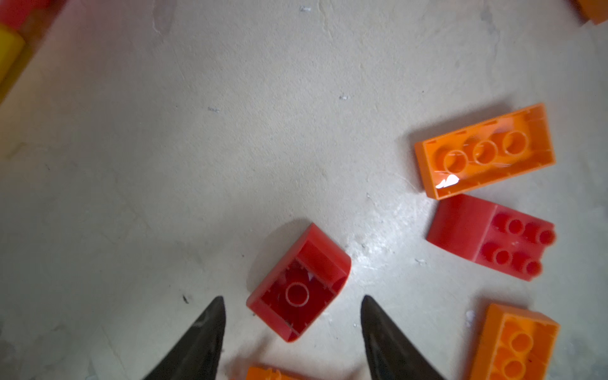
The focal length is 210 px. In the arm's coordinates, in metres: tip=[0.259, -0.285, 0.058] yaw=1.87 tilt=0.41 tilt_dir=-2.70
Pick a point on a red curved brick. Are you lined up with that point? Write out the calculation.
Red curved brick: pixel (298, 282)
Spot straight below the gripper: (296, 278)
Gap right in the picture: about 0.001 m
Gap up in the picture: about -0.001 m
Picture right, in the arm's axes = (cos(yaw), sin(yaw)) = (cos(1.87), sin(1.87)) = (-0.295, 0.956)
Picture up, in the arm's axes = (-sin(yaw), cos(yaw)) = (-0.956, -0.295)
Move = gap right * picture right + gap up * picture up = 0.001 * (-0.295, 0.956) + (-0.001) * (-0.956, -0.295) = (0.001, 0.001) m
Target = tip + move = (0.259, -0.285) + (0.001, 0.001) = (0.260, -0.284) m
Length of the move = sqrt(0.001^2 + 0.001^2) = 0.001 m
Lined up (within 0.02 m)? 0.001 < 0.02, so yes
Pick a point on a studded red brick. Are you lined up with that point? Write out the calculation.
Studded red brick: pixel (490, 237)
Spot straight below the gripper: (296, 278)
Gap right in the picture: about 0.103 m
Gap up in the picture: about 0.023 m
Picture right, in the arm's axes = (cos(yaw), sin(yaw)) = (cos(1.87), sin(1.87)) = (-0.295, 0.956)
Picture up, in the arm's axes = (-sin(yaw), cos(yaw)) = (-0.956, -0.295)
Move = gap right * picture right + gap up * picture up = 0.103 * (-0.295, 0.956) + 0.023 * (-0.956, -0.295) = (-0.052, 0.092) m
Target = tip + move = (0.259, -0.285) + (-0.052, 0.092) = (0.207, -0.193) m
Length of the move = sqrt((-0.052)^2 + 0.092^2) = 0.106 m
Lined up (within 0.02 m)? 0.106 >= 0.02, so no
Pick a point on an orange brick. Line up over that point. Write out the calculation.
Orange brick: pixel (484, 151)
Spot straight below the gripper: (296, 278)
Gap right in the picture: about 0.103 m
Gap up in the picture: about 0.066 m
Picture right, in the arm's axes = (cos(yaw), sin(yaw)) = (cos(1.87), sin(1.87)) = (-0.295, 0.956)
Picture up, in the arm's axes = (-sin(yaw), cos(yaw)) = (-0.956, -0.295)
Move = gap right * picture right + gap up * picture up = 0.103 * (-0.295, 0.956) + 0.066 * (-0.956, -0.295) = (-0.093, 0.079) m
Target = tip + move = (0.259, -0.285) + (-0.093, 0.079) = (0.166, -0.206) m
Length of the move = sqrt((-0.093)^2 + 0.079^2) = 0.122 m
Lined up before the move (within 0.02 m)? 0.122 >= 0.02, so no
